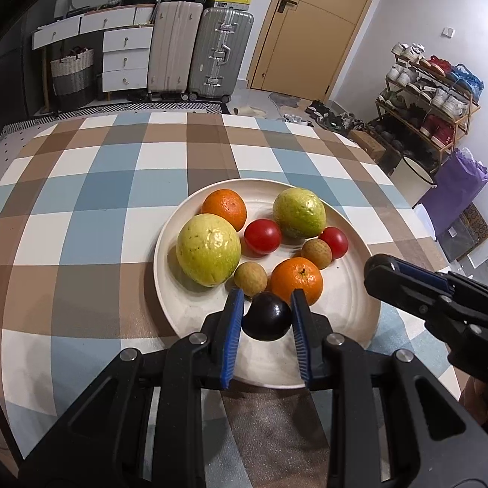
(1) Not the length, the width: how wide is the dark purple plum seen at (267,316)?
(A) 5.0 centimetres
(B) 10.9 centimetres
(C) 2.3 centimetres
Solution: (C)
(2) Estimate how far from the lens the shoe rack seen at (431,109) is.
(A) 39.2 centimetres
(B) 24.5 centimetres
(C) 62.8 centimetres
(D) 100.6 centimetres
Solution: (D)
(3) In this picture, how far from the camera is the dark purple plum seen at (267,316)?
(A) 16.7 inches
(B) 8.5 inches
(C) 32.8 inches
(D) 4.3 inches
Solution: (D)
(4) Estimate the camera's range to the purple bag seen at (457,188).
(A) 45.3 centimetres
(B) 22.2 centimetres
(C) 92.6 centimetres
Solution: (C)
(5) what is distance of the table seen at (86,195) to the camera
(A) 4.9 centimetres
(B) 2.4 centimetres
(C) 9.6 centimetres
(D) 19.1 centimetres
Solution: (D)
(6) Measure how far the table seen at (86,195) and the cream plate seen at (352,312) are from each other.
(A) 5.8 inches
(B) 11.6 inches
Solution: (B)
